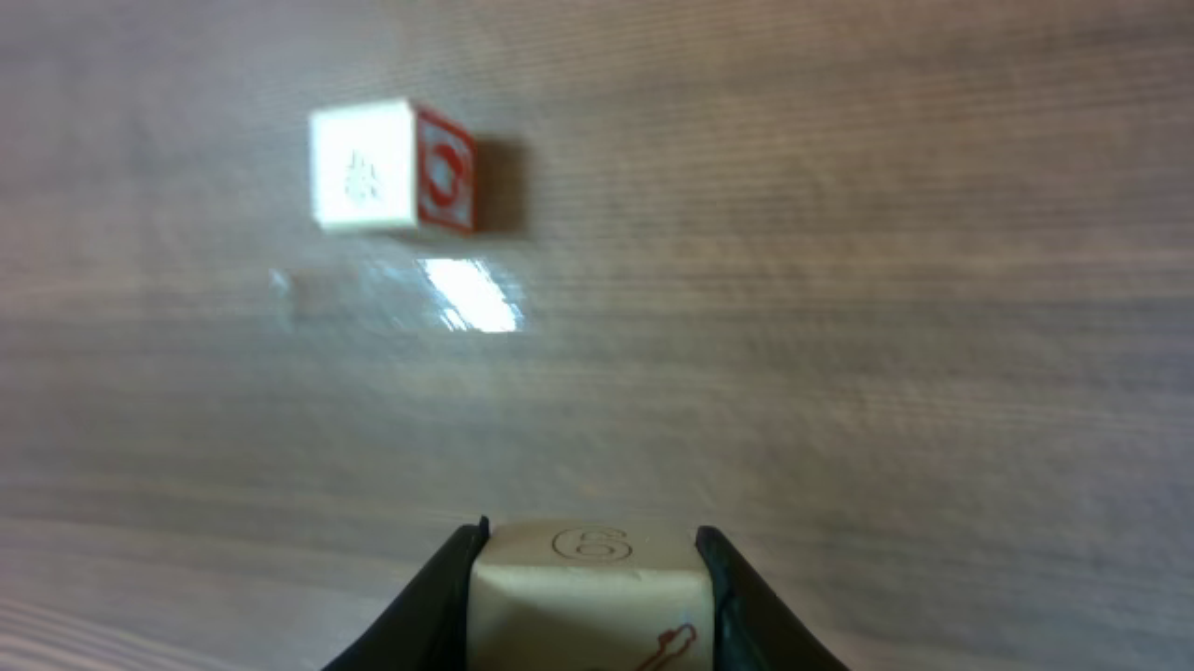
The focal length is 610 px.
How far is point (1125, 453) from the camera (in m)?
0.127
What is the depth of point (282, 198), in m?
0.198
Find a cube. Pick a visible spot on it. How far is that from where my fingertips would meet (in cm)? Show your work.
Where the fingertips would meet: at (589, 556), depth ≈ 9.5 cm
Cube: at (392, 151), depth ≈ 14.8 cm
Ahead = object depth - fingertip depth = 14.8 - 9.5 = 5.3 cm
Right of the fingertips ≈ -4.8 cm
Down from the fingertips ≈ -7.9 cm
Total distance = sqrt(ahead^2 + right^2 + down^2) = sqrt(5.3^2 + (-4.8)^2 + (-7.9)^2) = 10.7 cm
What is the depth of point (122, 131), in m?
0.222
